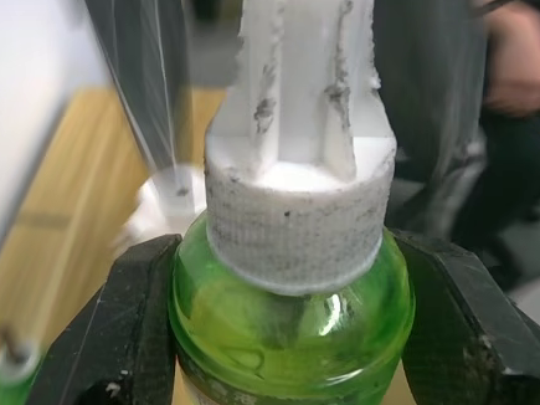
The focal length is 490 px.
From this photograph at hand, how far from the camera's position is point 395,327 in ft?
0.24

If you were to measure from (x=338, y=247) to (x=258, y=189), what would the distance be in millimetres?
13

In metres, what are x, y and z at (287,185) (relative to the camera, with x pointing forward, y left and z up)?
(0.057, -0.002, 0.002)

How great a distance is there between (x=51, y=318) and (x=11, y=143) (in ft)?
0.58

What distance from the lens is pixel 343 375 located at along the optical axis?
0.07 meters

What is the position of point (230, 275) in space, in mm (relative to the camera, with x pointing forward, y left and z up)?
(68, 6, -10)

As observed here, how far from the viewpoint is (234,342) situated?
0.222ft

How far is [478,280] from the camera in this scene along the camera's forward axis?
0.07m

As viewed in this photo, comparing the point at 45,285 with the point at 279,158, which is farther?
the point at 45,285

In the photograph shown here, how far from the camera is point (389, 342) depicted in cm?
7.2

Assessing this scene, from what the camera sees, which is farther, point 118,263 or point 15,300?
point 15,300

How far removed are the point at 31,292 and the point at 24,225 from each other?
77 mm

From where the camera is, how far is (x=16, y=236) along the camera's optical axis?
15.00 inches

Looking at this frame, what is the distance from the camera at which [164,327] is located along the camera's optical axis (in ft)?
0.24

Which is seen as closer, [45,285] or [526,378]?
[526,378]

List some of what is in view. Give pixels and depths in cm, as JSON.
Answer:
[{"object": "green bottle", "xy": [289, 328], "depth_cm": 6.7}]

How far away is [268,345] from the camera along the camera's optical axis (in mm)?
67

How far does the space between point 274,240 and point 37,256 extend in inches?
13.94
